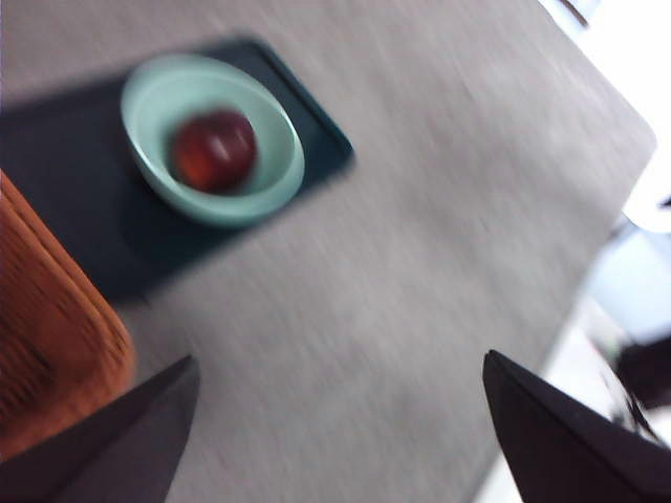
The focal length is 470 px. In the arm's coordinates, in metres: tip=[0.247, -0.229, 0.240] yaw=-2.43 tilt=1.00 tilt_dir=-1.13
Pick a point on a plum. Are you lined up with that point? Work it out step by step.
Plum: pixel (214, 152)
Where the gripper would land if lowered straight down: (209, 486)
Gap right in the picture ≈ -0.040 m
Gap up in the picture ≈ 0.206 m
Picture right, in the arm's axes = (cos(yaw), sin(yaw)) = (cos(-2.43), sin(-2.43)) = (-0.757, -0.653)
Picture up, in the arm's axes = (-sin(yaw), cos(yaw)) = (0.653, -0.757)
Move = gap right · picture right + gap up · picture up = -0.040 · (-0.757, -0.653) + 0.206 · (0.653, -0.757) = (0.165, -0.130) m
New position = tip + move = (0.247, -0.229) + (0.165, -0.130) = (0.412, -0.359) m
Length of the move = √(0.165² + (-0.130)²) = 0.210 m
Lined up (within 0.02 m)? 0.210 ≥ 0.02, so no
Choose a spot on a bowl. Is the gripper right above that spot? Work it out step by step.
Bowl: pixel (158, 100)
Where the gripper would land if lowered straight down: (209, 486)
Gap right in the picture ≈ -0.085 m
Gap up in the picture ≈ 0.245 m
Picture right, in the arm's axes = (cos(yaw), sin(yaw)) = (cos(-2.43), sin(-2.43)) = (-0.757, -0.653)
Picture up, in the arm's axes = (-sin(yaw), cos(yaw)) = (0.653, -0.757)
Move = gap right · picture right + gap up · picture up = -0.085 · (-0.757, -0.653) + 0.245 · (0.653, -0.757) = (0.224, -0.130) m
New position = tip + move = (0.247, -0.229) + (0.224, -0.130) = (0.471, -0.359) m
Length of the move = √(0.224² + (-0.130)²) = 0.259 m
Lined up (within 0.02 m)? 0.259 ≥ 0.02, so no
